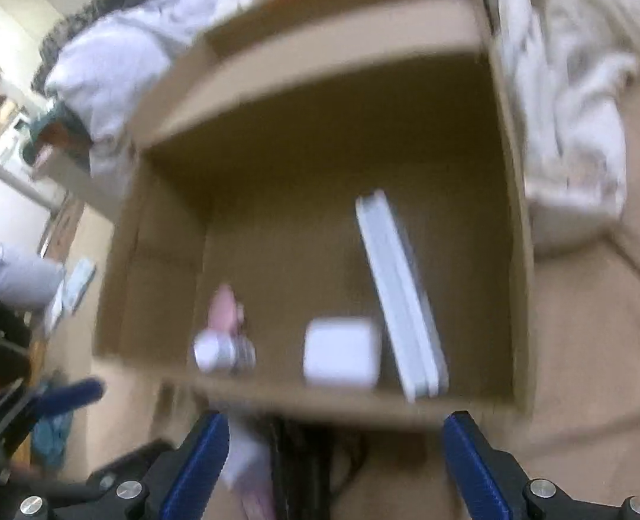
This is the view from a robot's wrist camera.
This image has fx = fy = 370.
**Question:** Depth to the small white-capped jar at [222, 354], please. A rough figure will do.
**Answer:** Approximately 0.24 m

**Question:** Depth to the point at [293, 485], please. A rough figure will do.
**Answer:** Approximately 0.20 m

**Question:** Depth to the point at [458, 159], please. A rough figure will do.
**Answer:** Approximately 0.25 m

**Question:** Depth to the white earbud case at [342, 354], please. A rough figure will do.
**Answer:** Approximately 0.23 m

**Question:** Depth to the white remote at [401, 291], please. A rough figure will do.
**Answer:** Approximately 0.20 m

